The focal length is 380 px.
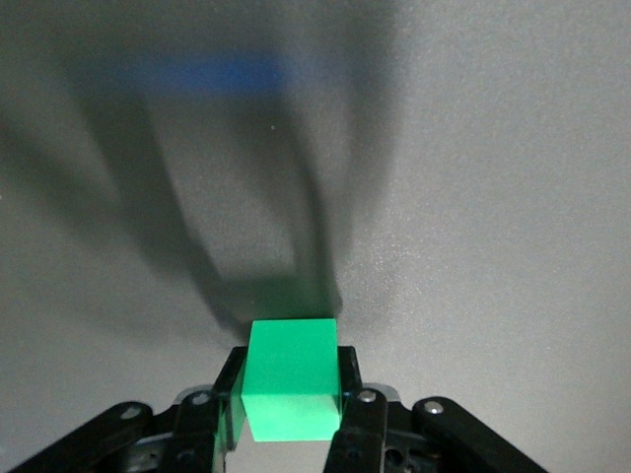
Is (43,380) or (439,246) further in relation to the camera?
(43,380)

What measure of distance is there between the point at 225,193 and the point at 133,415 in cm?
7.0

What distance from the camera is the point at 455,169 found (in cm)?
12.0

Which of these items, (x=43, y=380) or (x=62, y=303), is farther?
(x=43, y=380)

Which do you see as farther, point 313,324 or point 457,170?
point 313,324

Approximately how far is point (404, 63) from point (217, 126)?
5.4cm

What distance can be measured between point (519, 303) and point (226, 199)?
0.126m

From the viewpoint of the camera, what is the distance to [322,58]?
9.8 centimetres

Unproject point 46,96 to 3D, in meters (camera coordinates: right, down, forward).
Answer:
(-0.072, -0.038, 0.100)

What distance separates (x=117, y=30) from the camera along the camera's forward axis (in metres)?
0.092

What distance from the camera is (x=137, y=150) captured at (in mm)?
111

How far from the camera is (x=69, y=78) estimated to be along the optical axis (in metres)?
0.098

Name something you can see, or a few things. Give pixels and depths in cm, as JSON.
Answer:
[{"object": "green cube", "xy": [289, 380], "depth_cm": 13.6}]

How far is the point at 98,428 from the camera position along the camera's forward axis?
10.3 cm

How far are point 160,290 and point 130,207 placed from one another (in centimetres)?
3.7

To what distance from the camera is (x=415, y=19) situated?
0.093 meters

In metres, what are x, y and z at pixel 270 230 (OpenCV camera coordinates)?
(-0.016, -0.004, 0.130)

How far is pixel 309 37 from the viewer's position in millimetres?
95
